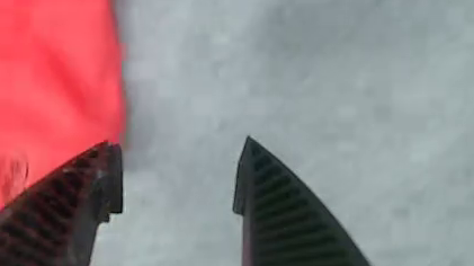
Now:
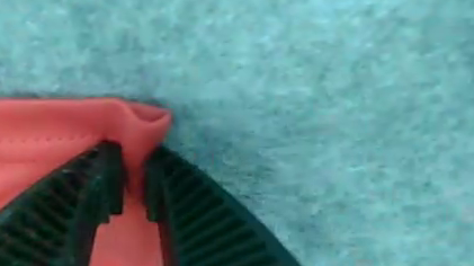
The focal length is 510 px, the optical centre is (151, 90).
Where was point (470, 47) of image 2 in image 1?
out of view
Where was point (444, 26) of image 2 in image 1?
out of view
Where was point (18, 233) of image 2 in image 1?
on the gripper
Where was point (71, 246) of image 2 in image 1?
on the gripper
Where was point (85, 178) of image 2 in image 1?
on the gripper
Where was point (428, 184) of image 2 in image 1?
out of view
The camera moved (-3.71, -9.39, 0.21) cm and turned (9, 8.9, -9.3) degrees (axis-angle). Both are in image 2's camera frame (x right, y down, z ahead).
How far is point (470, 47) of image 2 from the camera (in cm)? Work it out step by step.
In image 1: out of view, so can't triangulate
Depth ≈ 10.6 cm
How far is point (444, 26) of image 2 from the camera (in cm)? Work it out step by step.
In image 1: out of view, so can't triangulate
Depth ≈ 10.4 cm
